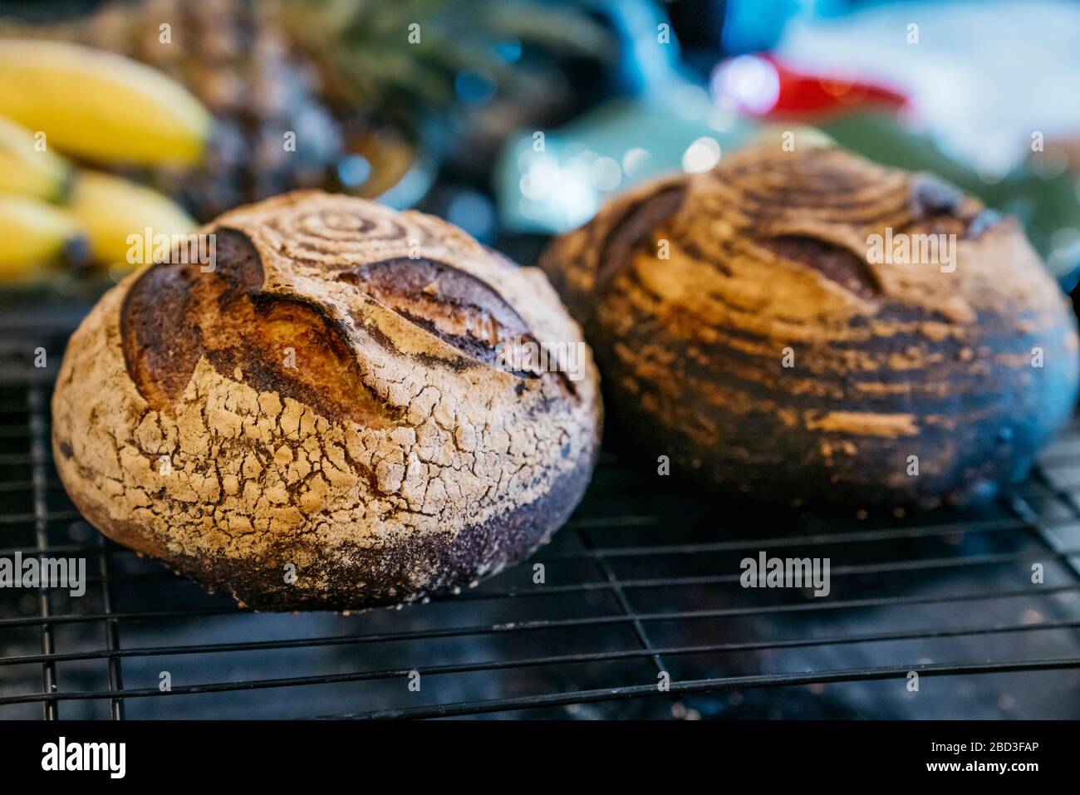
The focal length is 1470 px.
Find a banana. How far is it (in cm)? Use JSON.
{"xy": [123, 218], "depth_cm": 83.0}
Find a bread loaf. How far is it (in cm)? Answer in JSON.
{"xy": [325, 409], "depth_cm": 58.0}
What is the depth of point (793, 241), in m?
0.680
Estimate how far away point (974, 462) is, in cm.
67.9
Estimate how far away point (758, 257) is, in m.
0.677
